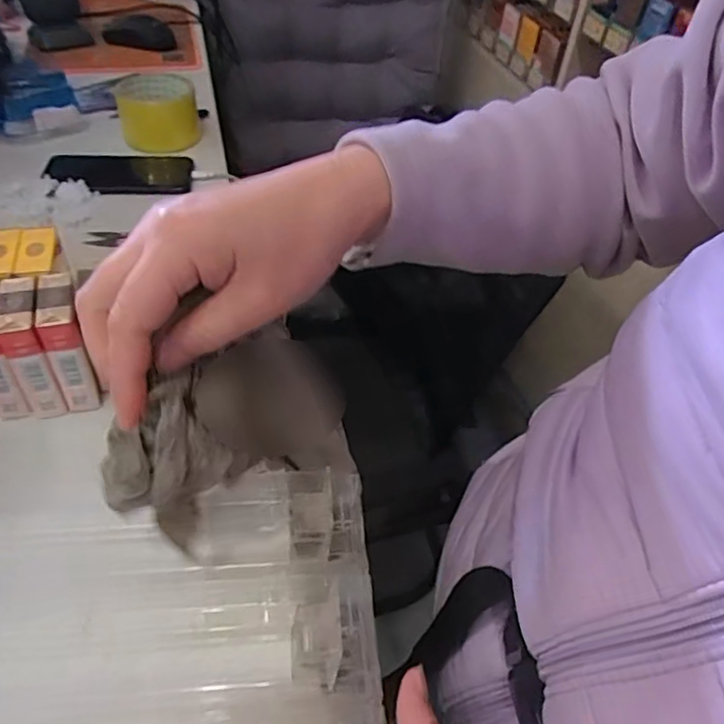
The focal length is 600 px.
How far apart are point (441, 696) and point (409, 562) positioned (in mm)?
859

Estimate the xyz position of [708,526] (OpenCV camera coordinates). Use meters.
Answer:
(0.114, 0.054, 0.198)

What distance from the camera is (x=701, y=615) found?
19.6 cm

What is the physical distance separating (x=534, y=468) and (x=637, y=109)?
0.193 metres

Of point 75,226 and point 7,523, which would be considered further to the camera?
point 75,226

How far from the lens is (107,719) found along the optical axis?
30.4 centimetres

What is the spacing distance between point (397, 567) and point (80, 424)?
2.915 ft

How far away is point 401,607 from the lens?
1.211 m

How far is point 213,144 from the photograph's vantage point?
79.1cm

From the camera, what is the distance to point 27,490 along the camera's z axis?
0.386 meters

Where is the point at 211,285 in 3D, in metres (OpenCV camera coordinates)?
(-0.062, -0.031, 0.247)

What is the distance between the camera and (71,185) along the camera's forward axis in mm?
610

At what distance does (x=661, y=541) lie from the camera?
0.213 meters

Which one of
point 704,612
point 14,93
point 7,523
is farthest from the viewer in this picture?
point 14,93

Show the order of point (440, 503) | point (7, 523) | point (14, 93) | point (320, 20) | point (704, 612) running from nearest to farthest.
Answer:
point (704, 612)
point (7, 523)
point (14, 93)
point (440, 503)
point (320, 20)

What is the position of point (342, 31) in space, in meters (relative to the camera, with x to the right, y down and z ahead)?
(-0.040, -0.671, 1.222)

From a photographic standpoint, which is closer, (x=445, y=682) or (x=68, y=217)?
(x=445, y=682)

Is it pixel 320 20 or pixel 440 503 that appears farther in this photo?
pixel 320 20

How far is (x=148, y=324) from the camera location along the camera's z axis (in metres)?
0.236

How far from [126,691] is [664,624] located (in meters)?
0.263

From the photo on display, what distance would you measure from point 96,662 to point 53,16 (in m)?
0.934

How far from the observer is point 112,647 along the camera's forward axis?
328 mm

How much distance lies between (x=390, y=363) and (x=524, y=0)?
2.391 feet
